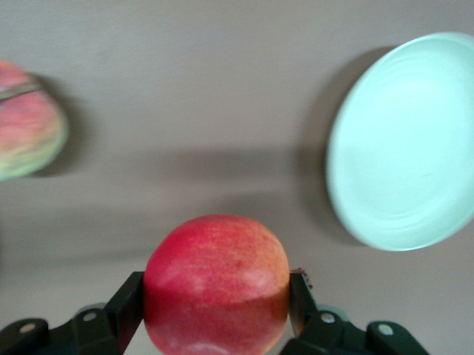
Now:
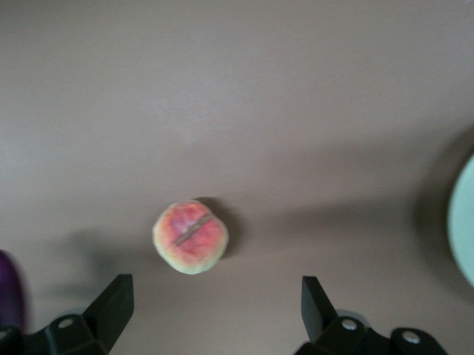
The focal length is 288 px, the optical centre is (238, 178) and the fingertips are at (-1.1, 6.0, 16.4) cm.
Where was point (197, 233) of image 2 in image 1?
[5, 105]
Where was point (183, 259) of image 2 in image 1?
out of view
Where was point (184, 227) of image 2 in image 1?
out of view
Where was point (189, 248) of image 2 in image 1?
out of view
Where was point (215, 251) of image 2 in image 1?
[38, 141]
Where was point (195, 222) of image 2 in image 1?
[4, 90]
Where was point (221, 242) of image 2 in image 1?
[51, 131]
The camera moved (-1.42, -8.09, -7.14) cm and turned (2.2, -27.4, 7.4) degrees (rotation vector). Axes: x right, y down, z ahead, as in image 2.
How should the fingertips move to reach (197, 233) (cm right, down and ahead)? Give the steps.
Match in image 1: (5, 105)
Lens distortion: small
With the camera's turn undone = (5, 105) rotated by (-2.2, 27.4, -7.4) degrees = (175, 147)
Shift in y = 147 − 233 = -86 px
Pixels from centre = 147 − 178 = -31 px
Depth = (focal length × move down − pixels from centre × move ahead) / shift = (288 × (-8.09) − (-31) × (-7.14)) / (-86) = (-2329.92 − 221.34) / (-86) = -2551.26 / (-86) = 29.7 cm
Right of the camera = (x − centre x) × depth / focal length = (197 − 238) × 29.7 / 288 = -4.2 cm
Down from the camera = (y − centre y) × depth / focal length = (233 − 178) × 29.7 / 288 = 5.7 cm
From the fingertips = (right, down, depth) − fingertips = (-4.2, 5.7, 29.7) − (-1.1, 6.0, 16.4) = (-3.1, -0.3, 13.3) cm
Between the fingers? no
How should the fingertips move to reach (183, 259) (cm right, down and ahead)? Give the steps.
Match in image 1: out of view, so can't triangulate
Estimated depth ≈ 29.1 cm
Right of the camera = (x − centre x) × depth / focal length = (183 − 238) × 29.1 / 288 = -5.6 cm
Down from the camera = (y − centre y) × depth / focal length = (259 − 178) × 29.1 / 288 = 8.2 cm
From the fingertips = (right, down, depth) − fingertips = (-5.6, 8.2, 29.1) − (-1.1, 6.0, 16.4) = (-4.5, 2.2, 12.7) cm
Between the fingers? no
